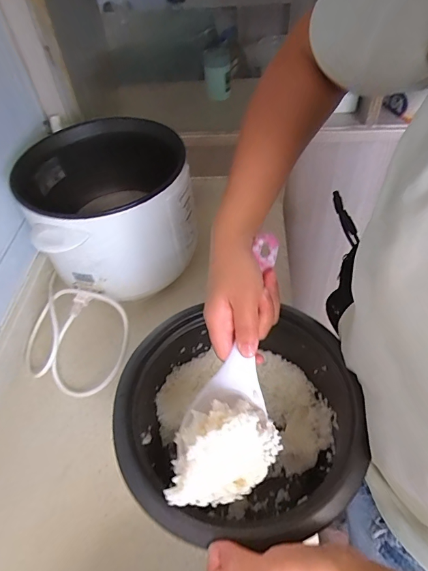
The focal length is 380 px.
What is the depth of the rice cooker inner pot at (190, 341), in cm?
40.2
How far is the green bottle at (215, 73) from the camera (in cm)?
71.2
